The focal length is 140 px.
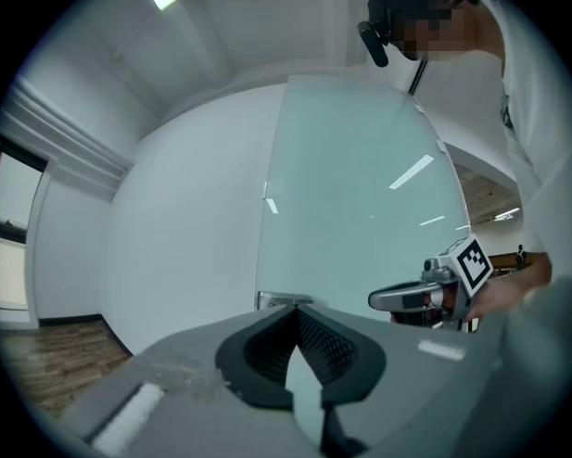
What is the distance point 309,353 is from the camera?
7.8 centimetres

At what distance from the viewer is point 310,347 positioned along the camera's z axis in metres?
0.08

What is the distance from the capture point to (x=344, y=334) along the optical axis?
59 millimetres

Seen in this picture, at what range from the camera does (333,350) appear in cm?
6.0

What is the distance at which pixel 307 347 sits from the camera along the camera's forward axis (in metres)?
0.08

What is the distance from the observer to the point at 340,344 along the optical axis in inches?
2.25
